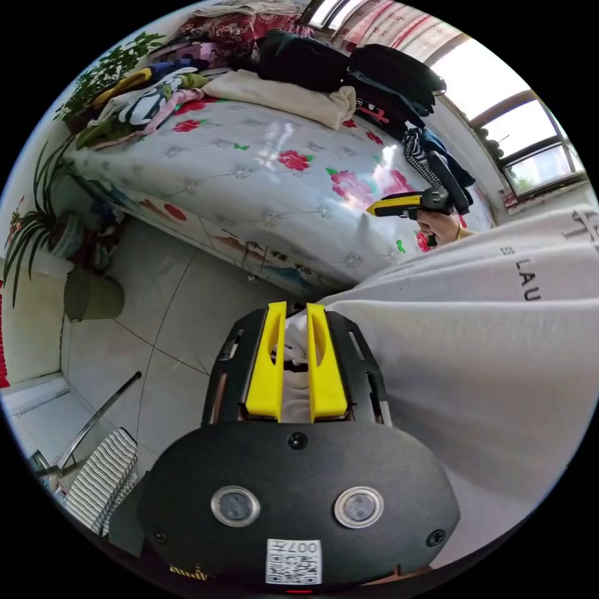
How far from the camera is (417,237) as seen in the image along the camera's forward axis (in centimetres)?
37.2

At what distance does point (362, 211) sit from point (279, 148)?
0.741 feet

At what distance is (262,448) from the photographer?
4.3cm

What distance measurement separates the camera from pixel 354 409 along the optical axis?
6.0 centimetres

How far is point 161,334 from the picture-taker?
922 mm

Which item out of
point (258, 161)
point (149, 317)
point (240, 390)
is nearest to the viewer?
point (240, 390)

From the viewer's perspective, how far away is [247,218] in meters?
0.31

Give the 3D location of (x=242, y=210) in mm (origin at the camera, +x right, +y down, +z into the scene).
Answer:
(-113, -179, 295)

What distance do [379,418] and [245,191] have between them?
1.172 ft

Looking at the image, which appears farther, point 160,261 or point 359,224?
point 160,261

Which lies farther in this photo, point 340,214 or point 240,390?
point 340,214

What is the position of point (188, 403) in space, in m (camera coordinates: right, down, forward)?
(-0.771, 0.671, 0.937)

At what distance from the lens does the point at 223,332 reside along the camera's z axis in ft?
3.39

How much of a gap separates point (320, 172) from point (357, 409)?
0.40 m

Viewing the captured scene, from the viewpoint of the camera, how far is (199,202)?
0.29 metres

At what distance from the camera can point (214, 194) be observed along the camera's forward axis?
0.27 m

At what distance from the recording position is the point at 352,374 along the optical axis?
0.07m

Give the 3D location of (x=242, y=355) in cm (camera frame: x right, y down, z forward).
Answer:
(-2.8, 2.4, 7.9)

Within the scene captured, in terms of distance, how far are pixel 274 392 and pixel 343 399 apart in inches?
1.12

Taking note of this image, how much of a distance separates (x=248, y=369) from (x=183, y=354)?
1.19m

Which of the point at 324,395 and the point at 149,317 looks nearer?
the point at 324,395

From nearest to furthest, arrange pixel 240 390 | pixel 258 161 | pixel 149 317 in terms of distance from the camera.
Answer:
pixel 240 390 → pixel 258 161 → pixel 149 317

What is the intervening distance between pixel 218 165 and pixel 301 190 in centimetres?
16.7
